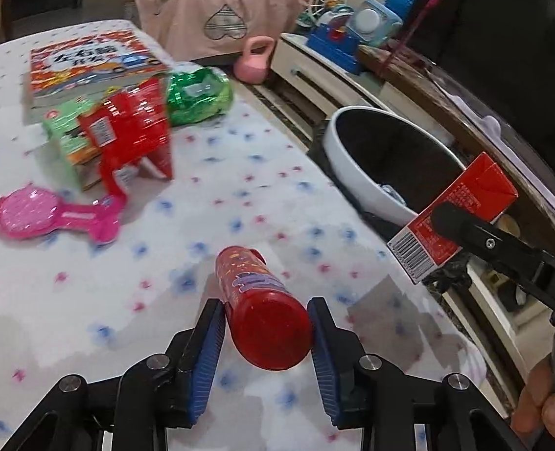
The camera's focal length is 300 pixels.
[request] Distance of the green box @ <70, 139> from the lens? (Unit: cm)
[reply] 18.5 cm or so.
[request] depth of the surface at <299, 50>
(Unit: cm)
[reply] Roughly 119.9 cm.
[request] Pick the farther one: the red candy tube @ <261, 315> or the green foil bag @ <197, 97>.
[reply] The green foil bag sits farther back.
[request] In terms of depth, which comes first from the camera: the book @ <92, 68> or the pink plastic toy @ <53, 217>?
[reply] The pink plastic toy sits closer.
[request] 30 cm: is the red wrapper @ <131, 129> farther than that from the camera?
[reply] Nope
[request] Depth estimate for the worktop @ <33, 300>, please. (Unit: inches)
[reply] Somewhere near 5.3 in.
